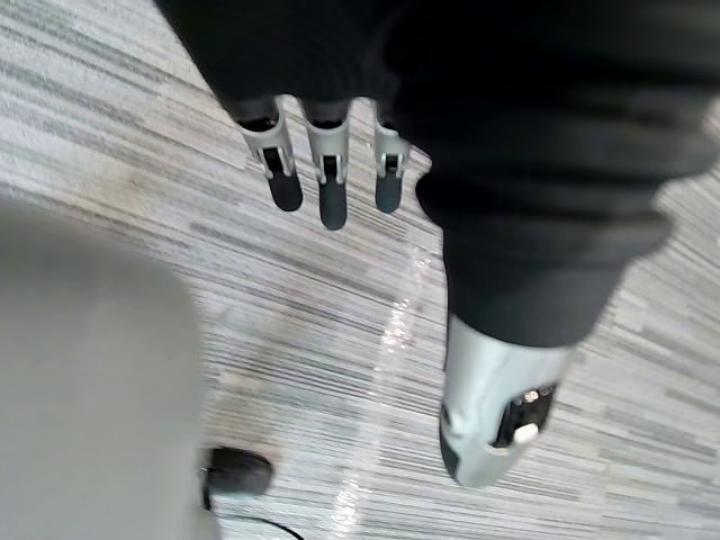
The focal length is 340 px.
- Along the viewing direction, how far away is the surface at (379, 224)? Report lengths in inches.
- 24.8 in
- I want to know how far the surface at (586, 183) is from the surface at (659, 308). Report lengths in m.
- 1.199 m
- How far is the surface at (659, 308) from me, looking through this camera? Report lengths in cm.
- 96.5 cm
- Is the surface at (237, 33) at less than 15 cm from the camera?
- yes
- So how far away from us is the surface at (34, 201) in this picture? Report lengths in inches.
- 17.1 in
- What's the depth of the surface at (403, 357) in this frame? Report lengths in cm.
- 64.2 cm
